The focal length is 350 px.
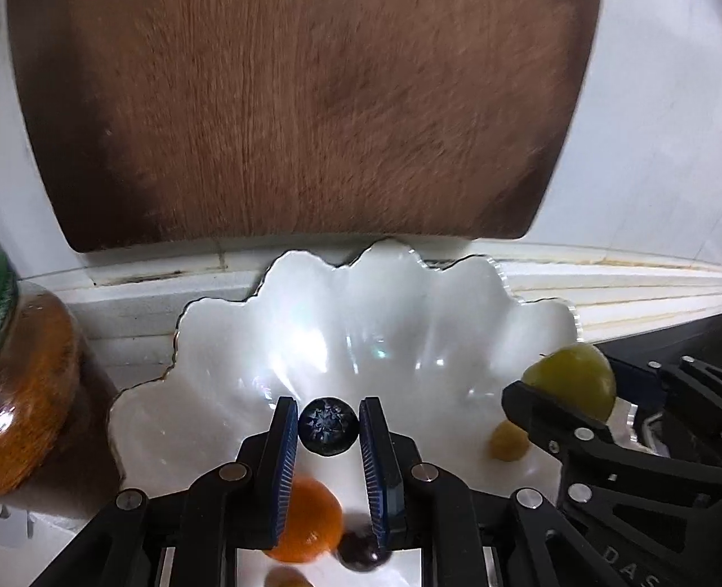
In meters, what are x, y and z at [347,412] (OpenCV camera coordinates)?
(-0.004, 0.043, 0.120)

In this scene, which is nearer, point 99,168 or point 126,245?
point 99,168

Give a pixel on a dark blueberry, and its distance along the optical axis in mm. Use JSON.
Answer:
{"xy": [329, 424], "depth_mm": 115}

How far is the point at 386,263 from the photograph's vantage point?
211mm

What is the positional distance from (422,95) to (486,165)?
49mm

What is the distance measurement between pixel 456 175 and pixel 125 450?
0.196 metres

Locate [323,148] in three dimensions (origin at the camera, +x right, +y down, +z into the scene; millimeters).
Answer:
(-15, -62, 139)

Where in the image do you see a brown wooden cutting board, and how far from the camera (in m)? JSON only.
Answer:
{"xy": [298, 88], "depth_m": 0.117}

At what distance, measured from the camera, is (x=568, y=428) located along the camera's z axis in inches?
4.01

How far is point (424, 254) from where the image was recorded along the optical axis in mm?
235

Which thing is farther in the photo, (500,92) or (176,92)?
(500,92)

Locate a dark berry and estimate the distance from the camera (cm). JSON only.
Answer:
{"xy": [357, 554], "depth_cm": 12.4}

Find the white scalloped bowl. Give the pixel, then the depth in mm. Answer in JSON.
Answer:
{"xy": [377, 319], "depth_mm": 217}

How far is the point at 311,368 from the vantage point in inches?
7.85

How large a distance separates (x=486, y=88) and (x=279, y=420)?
6.08 inches

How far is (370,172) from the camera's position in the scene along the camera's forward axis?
15.1 cm

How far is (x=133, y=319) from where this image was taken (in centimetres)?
21.1

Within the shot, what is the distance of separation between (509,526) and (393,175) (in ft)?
0.468

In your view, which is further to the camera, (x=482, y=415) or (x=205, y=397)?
(x=482, y=415)

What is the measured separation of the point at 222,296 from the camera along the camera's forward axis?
0.710 ft

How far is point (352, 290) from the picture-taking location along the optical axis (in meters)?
0.210
